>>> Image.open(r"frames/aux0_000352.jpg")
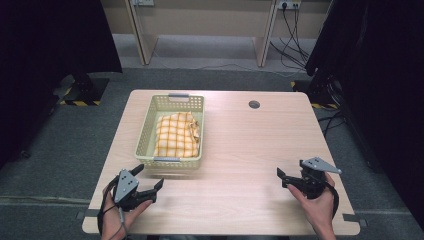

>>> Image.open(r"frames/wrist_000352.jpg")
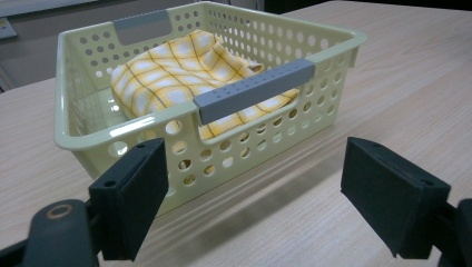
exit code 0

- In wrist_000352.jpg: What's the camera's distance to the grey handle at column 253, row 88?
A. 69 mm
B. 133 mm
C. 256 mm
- B
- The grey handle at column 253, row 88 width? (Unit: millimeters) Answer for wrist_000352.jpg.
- 15 mm
